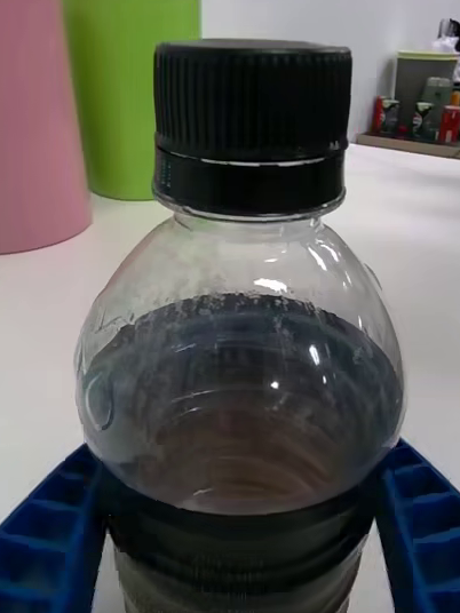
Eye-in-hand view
Checking the surface at 385,268 against the surface at 44,405, the farther from the camera turns out to be the surface at 385,268.
Checking the surface at 362,176 against the surface at 96,607, the farther from the camera turns out to be the surface at 362,176.
Checking the surface at 45,331 against the surface at 364,125, the farther from the camera turns out to be the surface at 364,125.
